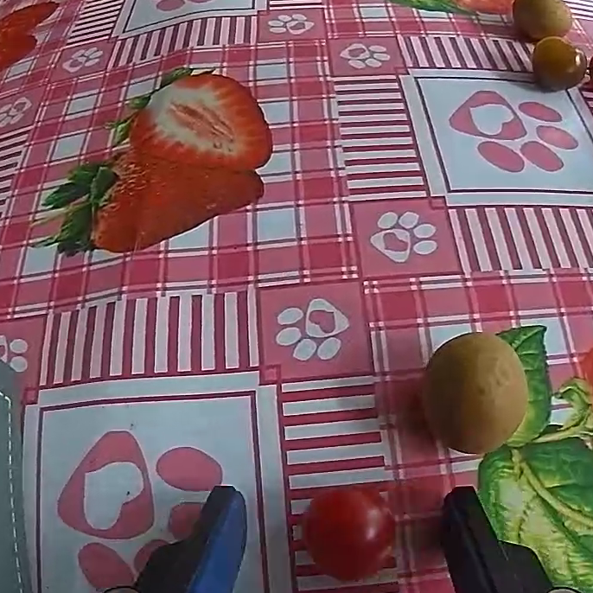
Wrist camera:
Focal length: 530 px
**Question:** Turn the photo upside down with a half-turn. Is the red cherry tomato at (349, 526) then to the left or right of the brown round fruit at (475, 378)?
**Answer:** Right

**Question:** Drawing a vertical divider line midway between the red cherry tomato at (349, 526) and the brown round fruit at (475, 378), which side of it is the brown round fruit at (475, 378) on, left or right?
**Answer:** Right

